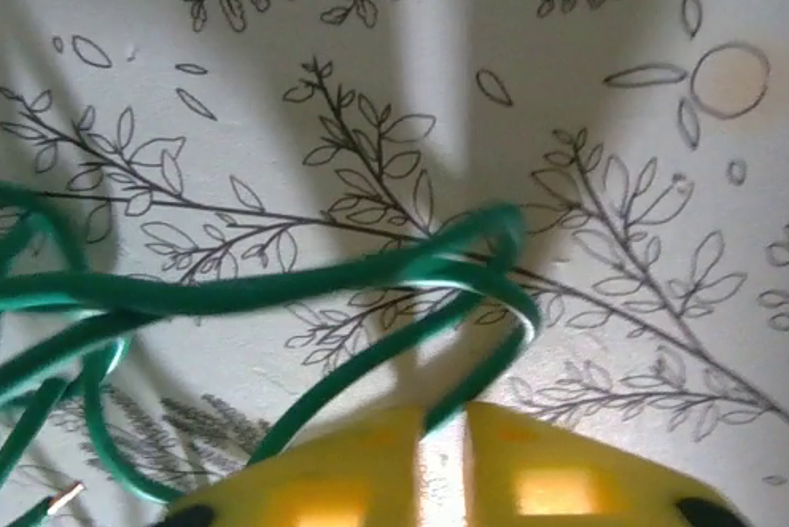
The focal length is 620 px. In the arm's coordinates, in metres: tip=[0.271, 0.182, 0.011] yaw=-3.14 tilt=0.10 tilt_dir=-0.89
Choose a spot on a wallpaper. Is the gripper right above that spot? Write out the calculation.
Wallpaper: at (272, 45)
Going straight down, the gripper lands at: (442, 423)
Offset right in the picture ~ -0.020 m
Offset up in the picture ~ 0.057 m
Picture right, in the arm's axes = (cos(yaw), sin(yaw)) = (cos(-3.14), sin(-3.14)) = (-1.000, -0.002)
Picture up, in the arm's axes = (-sin(yaw), cos(yaw)) = (0.002, -1.000)
Move = offset right * picture right + offset up * picture up = -0.020 * (-1.000, -0.002) + 0.057 * (0.002, -1.000) = (0.020, -0.057) m
Target = tip + move = (0.271, 0.182) + (0.020, -0.057) = (0.291, 0.125) m
Length of the move = sqrt(0.020**2 + (-0.057)**2) = 0.060 m
Lined up (within 0.02 m)? 0.060 >= 0.02, so no
